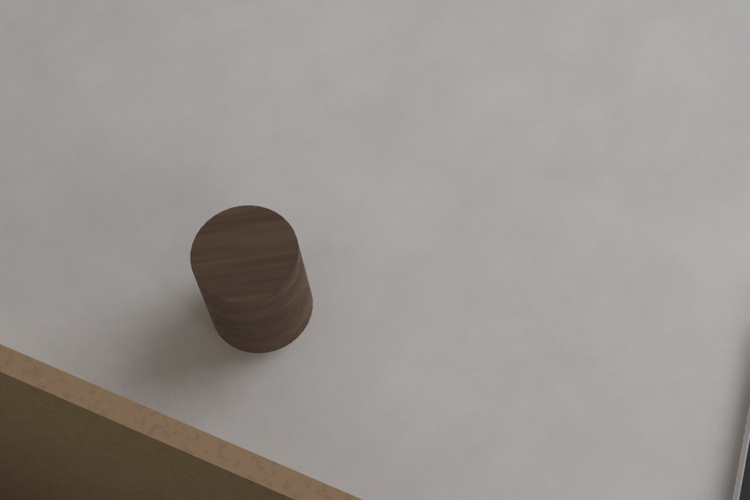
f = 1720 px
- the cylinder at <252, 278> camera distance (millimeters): 614
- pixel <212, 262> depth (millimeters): 619
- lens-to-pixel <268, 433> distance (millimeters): 633
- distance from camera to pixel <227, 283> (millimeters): 614
